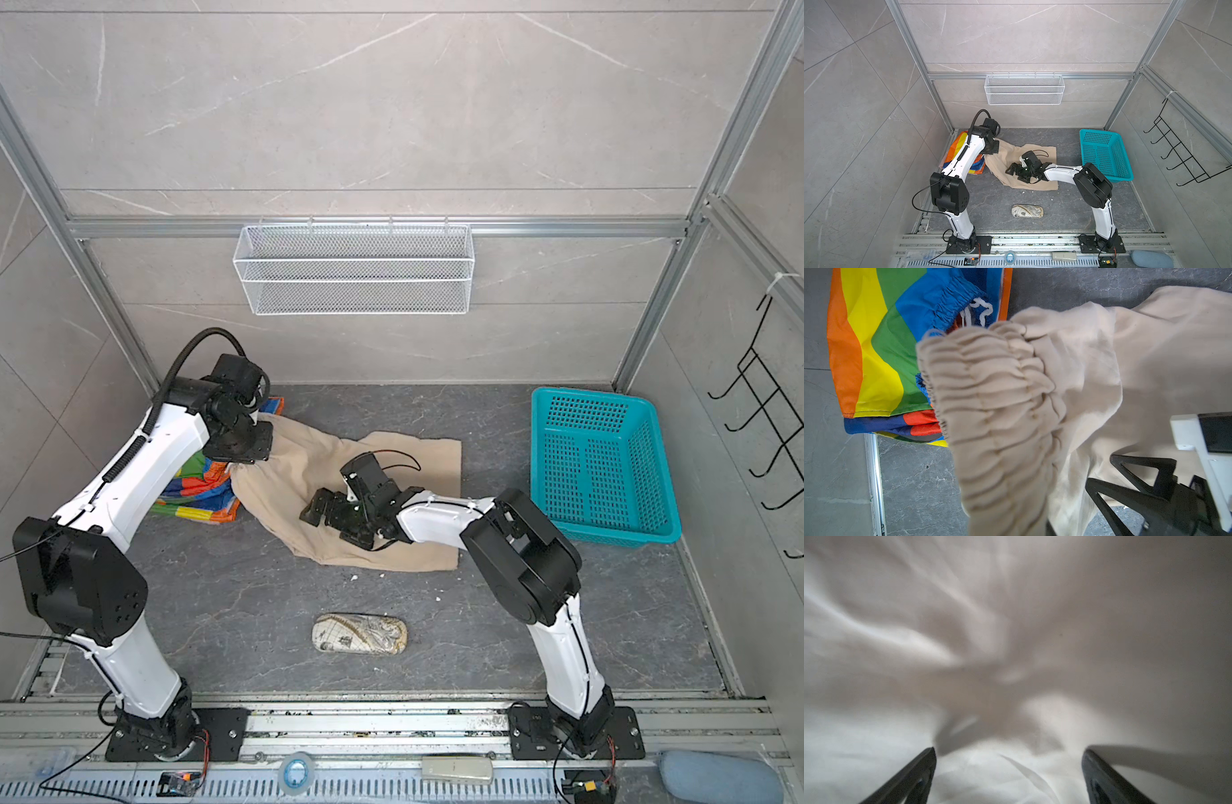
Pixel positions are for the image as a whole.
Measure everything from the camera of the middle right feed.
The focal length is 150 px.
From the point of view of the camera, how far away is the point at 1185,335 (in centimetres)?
23.1

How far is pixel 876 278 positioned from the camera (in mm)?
176

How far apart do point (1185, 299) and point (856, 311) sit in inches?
18.55

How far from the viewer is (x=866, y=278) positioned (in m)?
0.179

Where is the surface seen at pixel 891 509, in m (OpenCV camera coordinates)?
(-0.265, 0.224, 0.315)

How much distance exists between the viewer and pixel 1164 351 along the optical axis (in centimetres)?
23.6

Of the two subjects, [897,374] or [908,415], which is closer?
[908,415]

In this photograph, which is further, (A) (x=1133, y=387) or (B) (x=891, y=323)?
(A) (x=1133, y=387)

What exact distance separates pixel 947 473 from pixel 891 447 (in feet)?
0.408

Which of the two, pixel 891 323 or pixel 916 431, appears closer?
pixel 891 323

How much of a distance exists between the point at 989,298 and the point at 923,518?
408 mm

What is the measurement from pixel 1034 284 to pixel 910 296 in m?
0.188

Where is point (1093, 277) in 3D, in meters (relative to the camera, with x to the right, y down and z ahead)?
(0.123, -0.179, 0.243)

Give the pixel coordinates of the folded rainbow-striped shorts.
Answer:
(873, 349)

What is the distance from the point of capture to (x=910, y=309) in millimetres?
156

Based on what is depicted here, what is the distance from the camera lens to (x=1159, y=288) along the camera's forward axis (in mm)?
230

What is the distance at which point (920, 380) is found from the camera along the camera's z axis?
17.5cm

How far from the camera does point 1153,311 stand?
8.91 inches
